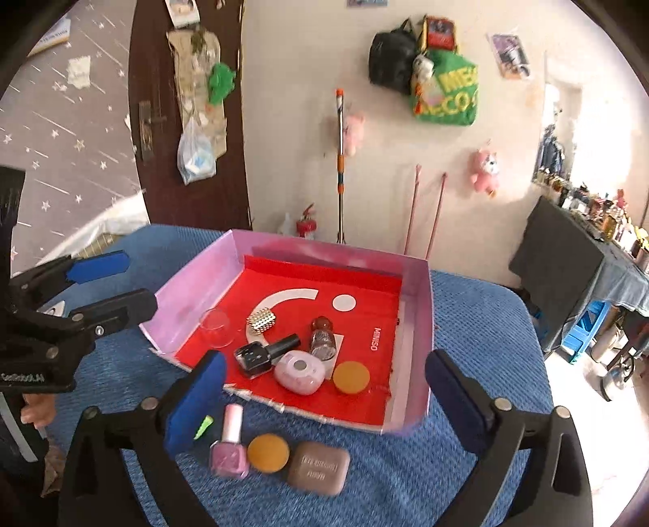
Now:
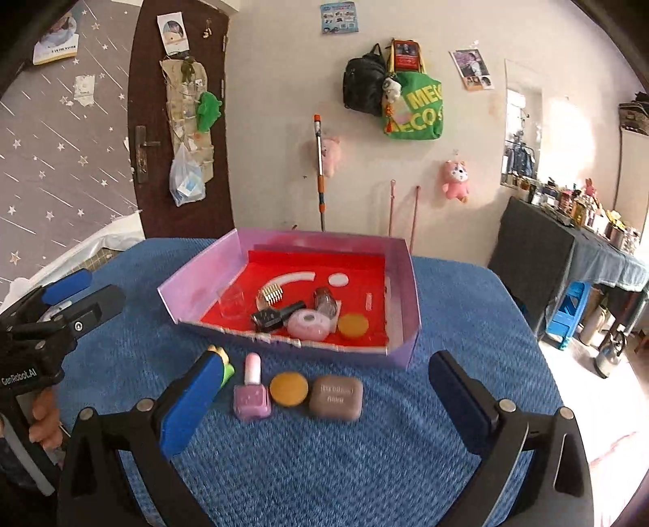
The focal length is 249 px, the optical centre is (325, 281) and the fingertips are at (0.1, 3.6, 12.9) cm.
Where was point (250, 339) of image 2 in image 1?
[228, 394]
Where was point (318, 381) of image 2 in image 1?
[301, 448]
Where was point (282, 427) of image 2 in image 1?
[259, 489]
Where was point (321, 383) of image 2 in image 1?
[304, 452]
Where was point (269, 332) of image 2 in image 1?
[253, 381]
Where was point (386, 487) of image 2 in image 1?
out of view
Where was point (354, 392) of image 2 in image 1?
[338, 469]
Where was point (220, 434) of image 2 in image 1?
[198, 486]
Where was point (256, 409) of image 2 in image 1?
[232, 472]
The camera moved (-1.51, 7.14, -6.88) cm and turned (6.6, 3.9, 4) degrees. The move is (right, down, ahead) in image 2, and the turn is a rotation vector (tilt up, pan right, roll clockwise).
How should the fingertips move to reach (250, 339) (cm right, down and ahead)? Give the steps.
Match in image 1: (228, 394)
Lens distortion: too large to triangulate
Depth ~ 25.8 cm
Right of the camera ~ -8.1 cm
Down from the camera ~ 6.3 cm
Offset = (right, down, depth) - fingertips = (-8.1, 6.3, 25.8) - (0.1, 3.6, 12.9) = (-8.2, 2.7, 12.9) cm
Between the fingers? no
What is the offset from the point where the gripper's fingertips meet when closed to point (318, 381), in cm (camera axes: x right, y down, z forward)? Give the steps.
Match in image 1: (301, 448)
Lens distortion: too large to triangulate
Depth ~ 22.8 cm
Right of the camera ~ -0.7 cm
Down from the camera ~ 9.7 cm
Offset = (right, down, depth) - fingertips = (-0.7, 9.7, 22.8) - (0.1, 3.6, 12.9) = (-0.8, 6.1, 9.9) cm
Between the fingers? no
